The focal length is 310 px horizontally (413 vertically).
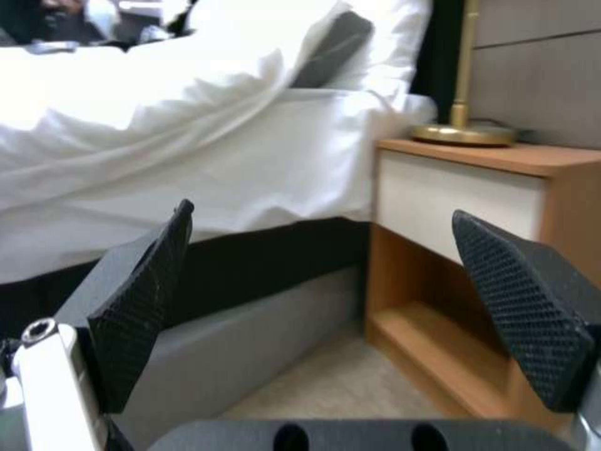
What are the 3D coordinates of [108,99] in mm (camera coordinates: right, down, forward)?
(-254, -126, 400)

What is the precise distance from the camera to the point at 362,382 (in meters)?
0.724

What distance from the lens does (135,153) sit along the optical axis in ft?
1.376

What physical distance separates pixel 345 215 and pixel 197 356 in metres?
0.369

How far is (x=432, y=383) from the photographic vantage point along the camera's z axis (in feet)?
2.156

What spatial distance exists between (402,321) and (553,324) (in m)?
0.770

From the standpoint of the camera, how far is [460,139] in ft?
1.973

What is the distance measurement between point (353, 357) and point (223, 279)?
15.74 inches

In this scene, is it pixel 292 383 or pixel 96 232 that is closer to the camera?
pixel 96 232

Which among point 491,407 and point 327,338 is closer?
point 491,407

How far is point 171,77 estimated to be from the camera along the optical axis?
442mm

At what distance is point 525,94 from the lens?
704 mm

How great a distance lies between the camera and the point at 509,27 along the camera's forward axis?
2.331 ft

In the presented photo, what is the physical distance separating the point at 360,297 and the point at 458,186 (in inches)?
16.75

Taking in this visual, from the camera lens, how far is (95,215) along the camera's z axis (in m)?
0.422

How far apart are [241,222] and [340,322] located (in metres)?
0.467

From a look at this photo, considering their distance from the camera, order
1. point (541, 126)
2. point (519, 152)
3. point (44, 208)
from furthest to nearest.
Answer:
point (541, 126) > point (519, 152) > point (44, 208)

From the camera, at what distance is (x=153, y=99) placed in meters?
0.423

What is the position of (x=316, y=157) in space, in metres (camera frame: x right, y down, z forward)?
(0.032, -0.105, 0.623)

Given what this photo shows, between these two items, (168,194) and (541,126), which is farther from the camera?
(541,126)

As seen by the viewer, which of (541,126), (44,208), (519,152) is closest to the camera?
(44,208)

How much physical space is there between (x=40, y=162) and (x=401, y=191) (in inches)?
24.21

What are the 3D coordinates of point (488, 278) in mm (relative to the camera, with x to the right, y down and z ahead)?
(63, 13, 102)
